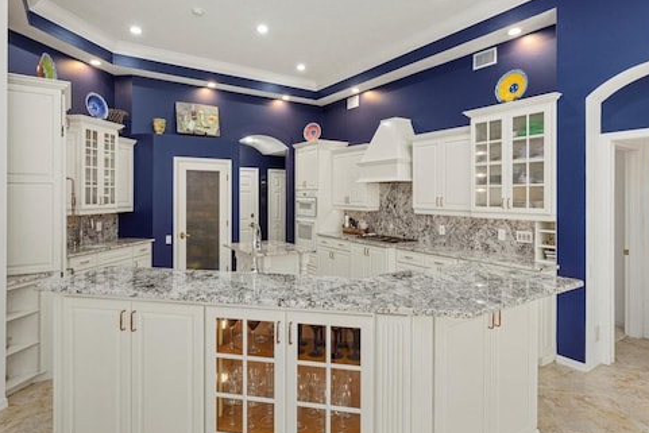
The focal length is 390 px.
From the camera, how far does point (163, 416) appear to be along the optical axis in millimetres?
1963

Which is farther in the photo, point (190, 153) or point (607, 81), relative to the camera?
point (190, 153)

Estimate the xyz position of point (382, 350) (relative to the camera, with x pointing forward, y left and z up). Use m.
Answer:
(1.77, -0.25, -0.59)

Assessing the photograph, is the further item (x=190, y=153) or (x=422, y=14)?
(x=190, y=153)

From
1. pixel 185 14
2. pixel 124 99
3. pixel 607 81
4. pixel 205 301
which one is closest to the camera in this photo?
pixel 205 301

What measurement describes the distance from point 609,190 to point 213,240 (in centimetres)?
516

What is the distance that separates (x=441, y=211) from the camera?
4.74m

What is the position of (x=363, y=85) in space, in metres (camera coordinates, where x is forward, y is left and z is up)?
(6.04, -0.61, 2.06)

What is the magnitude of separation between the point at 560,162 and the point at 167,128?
519 cm

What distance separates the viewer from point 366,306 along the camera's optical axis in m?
1.75

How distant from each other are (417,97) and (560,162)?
7.85ft

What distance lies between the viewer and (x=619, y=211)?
14.7 ft

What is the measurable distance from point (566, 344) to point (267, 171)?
7223mm

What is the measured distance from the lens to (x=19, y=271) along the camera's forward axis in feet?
10.4

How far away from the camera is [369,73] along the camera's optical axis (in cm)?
580

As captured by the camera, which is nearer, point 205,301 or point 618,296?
point 205,301

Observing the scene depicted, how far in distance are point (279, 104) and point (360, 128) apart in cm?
160

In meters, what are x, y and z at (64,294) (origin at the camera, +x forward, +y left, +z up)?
(2.01, 1.35, -0.40)

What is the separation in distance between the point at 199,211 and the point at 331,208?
213 centimetres

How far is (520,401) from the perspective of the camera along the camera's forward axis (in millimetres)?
2248

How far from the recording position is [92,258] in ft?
14.2

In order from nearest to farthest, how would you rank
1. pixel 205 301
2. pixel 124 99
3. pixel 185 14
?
pixel 205 301 → pixel 185 14 → pixel 124 99

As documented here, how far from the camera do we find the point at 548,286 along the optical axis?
2.07 m
